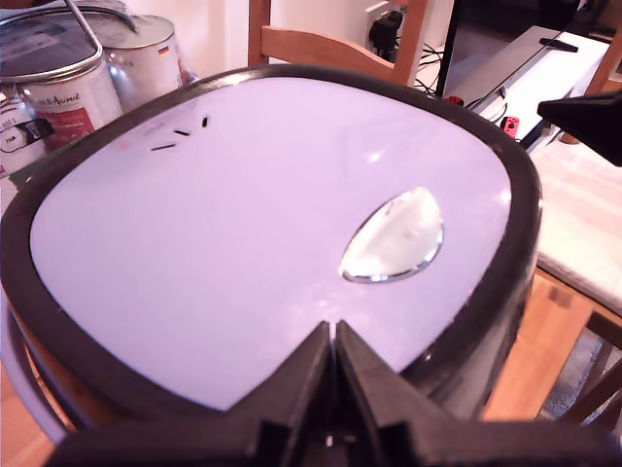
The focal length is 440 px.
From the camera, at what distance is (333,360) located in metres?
0.118

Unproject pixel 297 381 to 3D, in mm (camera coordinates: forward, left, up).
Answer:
(93, 3, -32)

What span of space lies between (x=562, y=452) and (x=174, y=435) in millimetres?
47

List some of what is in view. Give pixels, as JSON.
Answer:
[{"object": "silver oval inset", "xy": [394, 236]}]

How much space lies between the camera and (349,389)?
0.100 meters

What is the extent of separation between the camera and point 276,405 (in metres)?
0.085

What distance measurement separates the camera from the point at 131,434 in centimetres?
5.7

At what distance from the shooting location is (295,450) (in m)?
0.078

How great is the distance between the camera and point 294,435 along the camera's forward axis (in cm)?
7.7

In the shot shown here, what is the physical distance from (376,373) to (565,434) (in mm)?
46

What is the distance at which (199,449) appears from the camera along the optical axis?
0.054m

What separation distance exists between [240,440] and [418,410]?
3.9 centimetres

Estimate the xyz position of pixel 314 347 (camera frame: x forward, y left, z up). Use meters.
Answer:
(0.111, 0.000, -0.029)

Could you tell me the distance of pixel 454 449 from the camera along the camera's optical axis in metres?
0.052
